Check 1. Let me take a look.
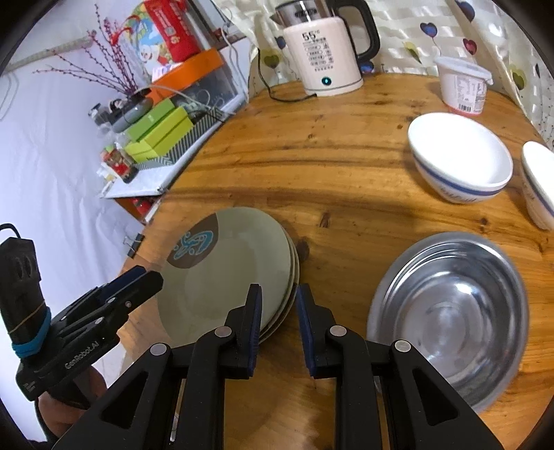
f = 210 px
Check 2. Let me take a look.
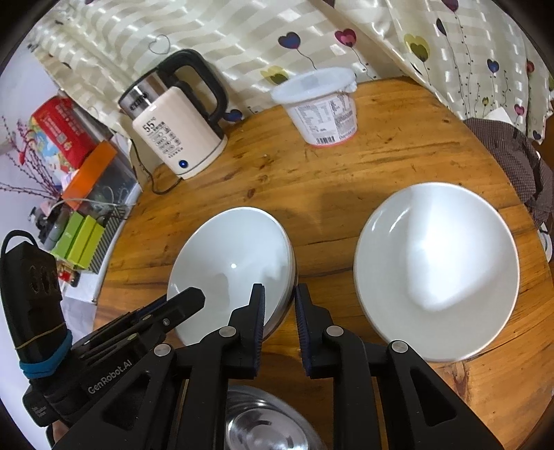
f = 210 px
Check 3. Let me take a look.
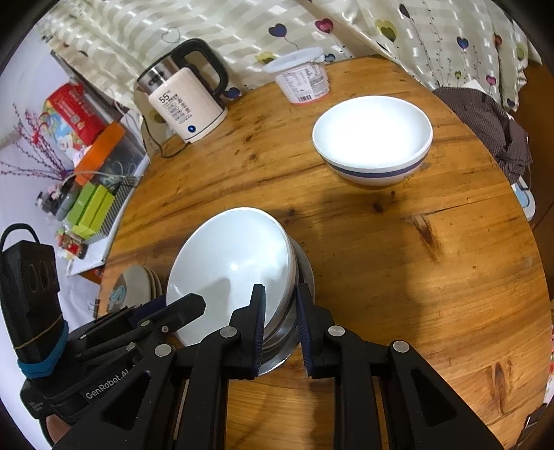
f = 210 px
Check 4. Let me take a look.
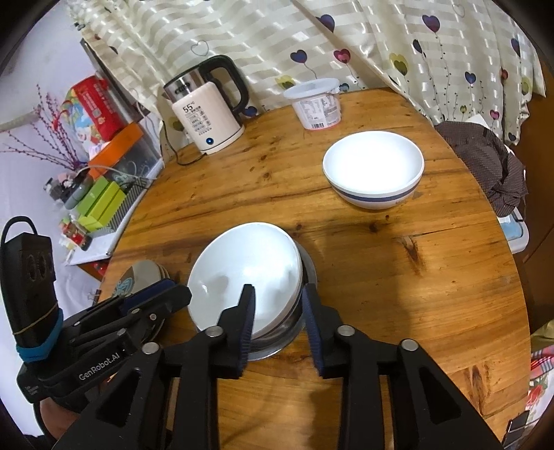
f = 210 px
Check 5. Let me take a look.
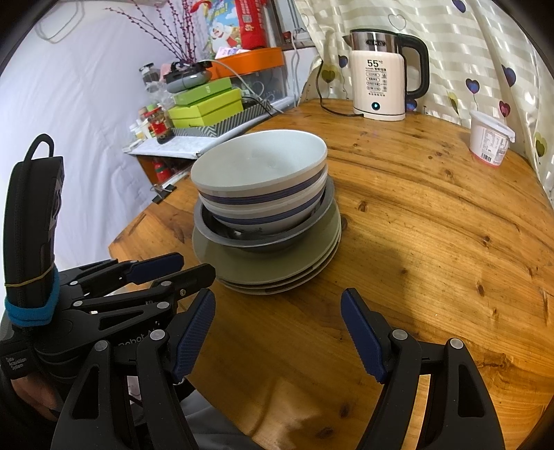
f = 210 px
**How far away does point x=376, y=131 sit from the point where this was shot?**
Approximately 378 millimeters.

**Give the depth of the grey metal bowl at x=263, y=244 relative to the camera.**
Approximately 148 millimeters.

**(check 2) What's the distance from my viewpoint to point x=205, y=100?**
Approximately 369 millimeters.

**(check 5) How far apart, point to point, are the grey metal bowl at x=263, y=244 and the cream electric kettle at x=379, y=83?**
Approximately 475 millimeters.

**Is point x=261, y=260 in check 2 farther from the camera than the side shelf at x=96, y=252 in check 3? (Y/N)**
N.

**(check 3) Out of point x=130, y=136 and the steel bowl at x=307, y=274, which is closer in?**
The steel bowl at x=307, y=274.

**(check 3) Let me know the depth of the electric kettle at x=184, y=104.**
Approximately 391 millimeters.

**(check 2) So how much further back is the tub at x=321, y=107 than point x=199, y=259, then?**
Approximately 37 millimeters.

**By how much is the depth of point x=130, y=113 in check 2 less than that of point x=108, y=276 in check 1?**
605 millimeters.

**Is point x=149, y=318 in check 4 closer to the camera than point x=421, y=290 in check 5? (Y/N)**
Y.

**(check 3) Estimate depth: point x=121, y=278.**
Approximately 283 millimeters.

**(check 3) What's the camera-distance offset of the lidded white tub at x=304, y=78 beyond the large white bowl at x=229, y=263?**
Approximately 104 millimeters.

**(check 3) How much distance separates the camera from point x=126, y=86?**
Approximately 412 millimeters.

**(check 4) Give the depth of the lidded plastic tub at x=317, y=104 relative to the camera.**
Approximately 338 millimeters.

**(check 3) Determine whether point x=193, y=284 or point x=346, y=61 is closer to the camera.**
Point x=193, y=284.

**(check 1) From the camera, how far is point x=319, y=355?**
Approximately 68 millimeters.

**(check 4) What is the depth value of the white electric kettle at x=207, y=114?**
Approximately 449 millimeters.

